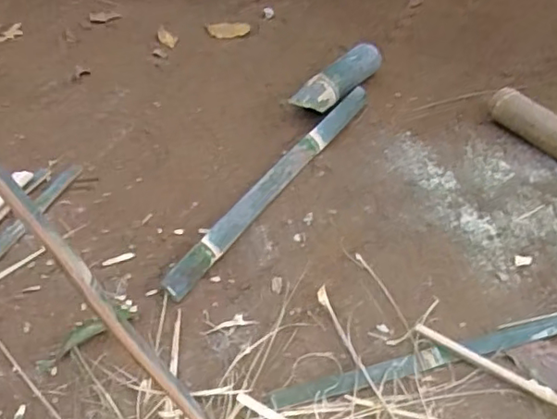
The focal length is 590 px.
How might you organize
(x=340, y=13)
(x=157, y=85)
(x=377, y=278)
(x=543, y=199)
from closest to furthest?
(x=377, y=278) → (x=543, y=199) → (x=157, y=85) → (x=340, y=13)

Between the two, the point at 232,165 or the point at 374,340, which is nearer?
the point at 374,340

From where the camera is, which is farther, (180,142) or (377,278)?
(180,142)

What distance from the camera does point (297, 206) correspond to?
105.6cm

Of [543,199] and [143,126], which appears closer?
[543,199]

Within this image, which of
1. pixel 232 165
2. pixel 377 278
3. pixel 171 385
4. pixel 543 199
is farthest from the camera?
pixel 232 165

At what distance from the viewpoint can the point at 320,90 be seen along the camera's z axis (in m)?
1.242

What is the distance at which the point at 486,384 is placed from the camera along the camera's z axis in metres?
0.769

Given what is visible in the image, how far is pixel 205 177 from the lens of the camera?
115.9 centimetres

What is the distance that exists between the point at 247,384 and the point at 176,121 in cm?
70.3

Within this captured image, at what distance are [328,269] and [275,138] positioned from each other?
395mm

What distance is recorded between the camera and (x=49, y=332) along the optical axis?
2.818ft

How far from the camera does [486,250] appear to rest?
0.963 m

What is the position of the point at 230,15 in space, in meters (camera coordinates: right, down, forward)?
(-0.135, -0.549, 1.657)

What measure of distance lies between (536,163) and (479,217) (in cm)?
20.0

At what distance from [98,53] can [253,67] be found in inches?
17.78

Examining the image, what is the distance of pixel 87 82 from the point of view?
1.426 m

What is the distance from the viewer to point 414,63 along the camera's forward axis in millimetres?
1461

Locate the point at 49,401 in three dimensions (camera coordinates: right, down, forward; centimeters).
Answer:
(-30.1, 25.3, 77.4)

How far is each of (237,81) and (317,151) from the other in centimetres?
38.7

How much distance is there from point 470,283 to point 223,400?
41.8 cm

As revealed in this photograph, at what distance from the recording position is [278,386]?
788 millimetres

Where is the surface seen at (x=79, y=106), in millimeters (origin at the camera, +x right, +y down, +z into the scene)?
(-467, -240, 1367)
